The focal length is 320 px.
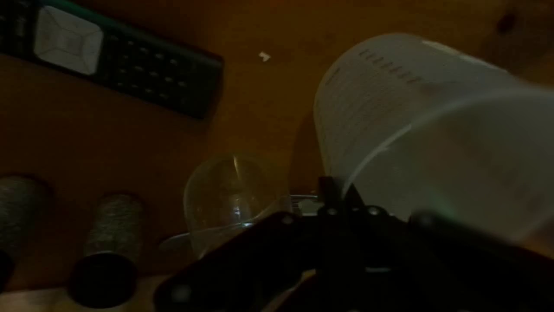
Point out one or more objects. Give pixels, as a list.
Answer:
- clear cup (229, 195)

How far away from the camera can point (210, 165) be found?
307mm

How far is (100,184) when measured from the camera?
11.43 inches

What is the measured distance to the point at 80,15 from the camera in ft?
0.647

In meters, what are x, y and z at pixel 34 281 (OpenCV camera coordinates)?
(-0.252, 0.127, 0.327)

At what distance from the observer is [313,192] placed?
35.5cm

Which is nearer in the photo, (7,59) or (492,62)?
(7,59)

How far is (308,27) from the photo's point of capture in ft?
0.860

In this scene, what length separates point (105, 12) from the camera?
224mm

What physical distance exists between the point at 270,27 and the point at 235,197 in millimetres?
171

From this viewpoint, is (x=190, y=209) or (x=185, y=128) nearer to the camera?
(x=185, y=128)

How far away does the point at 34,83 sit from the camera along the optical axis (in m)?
0.236

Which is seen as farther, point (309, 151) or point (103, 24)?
point (309, 151)

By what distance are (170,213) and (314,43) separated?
215 mm

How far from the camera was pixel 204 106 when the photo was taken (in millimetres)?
254

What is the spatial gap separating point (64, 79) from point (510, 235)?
12.16 inches

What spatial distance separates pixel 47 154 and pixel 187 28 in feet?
0.516

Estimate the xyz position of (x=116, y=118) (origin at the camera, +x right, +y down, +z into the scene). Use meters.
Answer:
(-0.135, -0.032, 0.263)
